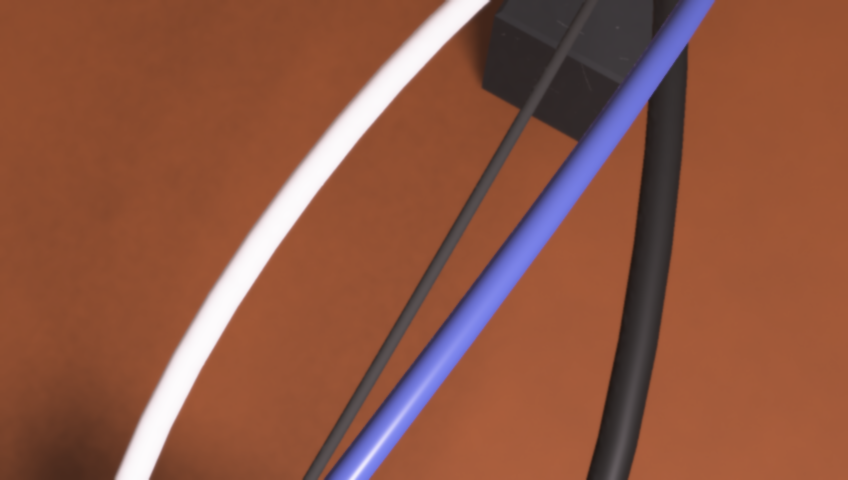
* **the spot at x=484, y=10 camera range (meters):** 0.574
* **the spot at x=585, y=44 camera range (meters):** 0.482
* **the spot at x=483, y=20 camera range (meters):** 0.573
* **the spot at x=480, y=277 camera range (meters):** 0.217
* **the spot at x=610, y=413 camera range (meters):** 0.323
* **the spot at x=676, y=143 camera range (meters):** 0.340
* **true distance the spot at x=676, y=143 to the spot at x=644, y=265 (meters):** 0.037
